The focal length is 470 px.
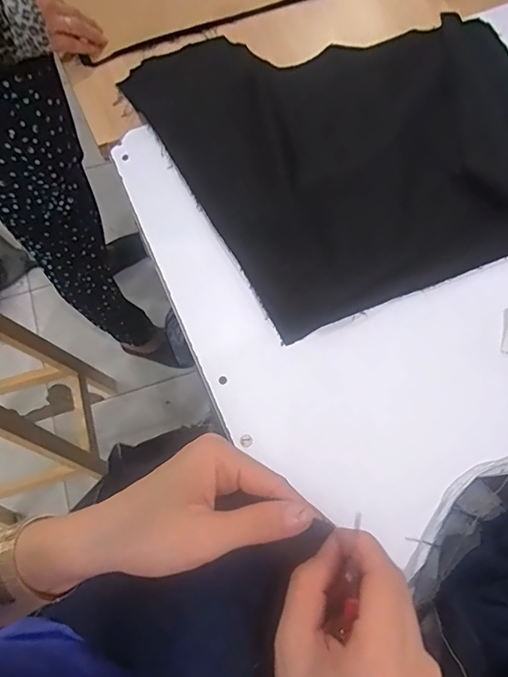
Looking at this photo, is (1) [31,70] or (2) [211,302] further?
(1) [31,70]

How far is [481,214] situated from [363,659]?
1.569ft

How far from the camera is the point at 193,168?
23.06 inches

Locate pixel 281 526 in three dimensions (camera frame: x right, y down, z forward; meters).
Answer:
(0.014, 0.097, 0.232)

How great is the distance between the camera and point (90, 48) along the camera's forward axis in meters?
0.686

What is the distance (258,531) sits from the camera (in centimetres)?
23.1

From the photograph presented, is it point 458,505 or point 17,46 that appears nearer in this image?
point 458,505

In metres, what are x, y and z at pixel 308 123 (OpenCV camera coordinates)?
(0.064, -0.240, 0.559)

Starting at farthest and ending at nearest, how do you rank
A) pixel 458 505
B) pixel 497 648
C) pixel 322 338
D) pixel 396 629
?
pixel 322 338 → pixel 458 505 → pixel 497 648 → pixel 396 629

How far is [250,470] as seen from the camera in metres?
0.247

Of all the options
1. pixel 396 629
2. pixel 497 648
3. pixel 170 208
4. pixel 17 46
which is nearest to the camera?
pixel 396 629

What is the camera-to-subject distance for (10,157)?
0.724m

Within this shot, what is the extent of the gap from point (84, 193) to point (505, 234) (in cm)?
68.4

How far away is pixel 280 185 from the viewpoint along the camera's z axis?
54.5cm

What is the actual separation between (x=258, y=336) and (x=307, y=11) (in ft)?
1.634

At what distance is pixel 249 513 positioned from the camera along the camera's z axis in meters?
0.233

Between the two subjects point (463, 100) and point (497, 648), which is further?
point (463, 100)

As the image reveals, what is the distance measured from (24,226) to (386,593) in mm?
836

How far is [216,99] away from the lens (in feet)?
1.959

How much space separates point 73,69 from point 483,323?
2.048 ft

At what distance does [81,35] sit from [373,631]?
74.7cm

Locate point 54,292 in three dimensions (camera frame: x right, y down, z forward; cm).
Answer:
(-55.8, -12.1, 139.1)

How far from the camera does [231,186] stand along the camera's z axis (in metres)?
0.559
